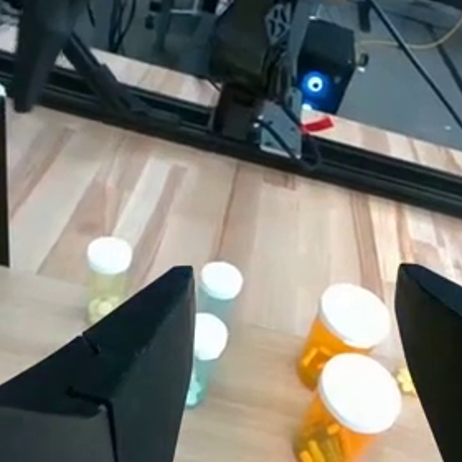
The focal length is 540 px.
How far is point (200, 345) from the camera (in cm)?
28.9
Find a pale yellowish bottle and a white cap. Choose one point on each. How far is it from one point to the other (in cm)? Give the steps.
Pale yellowish bottle: pixel (108, 248), depth ≈ 32.6 cm
White cap: pixel (357, 385), depth ≈ 28.8 cm
Gap in the image plane ≈ 16.0 cm
Depth gap = 32.6 − 28.8 = 3.8 cm
Distance = √(gap in the image plane² + depth gap²) = √(16.0² + 3.8²) = 16.4 cm
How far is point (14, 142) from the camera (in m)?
0.558
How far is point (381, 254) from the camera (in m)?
0.568
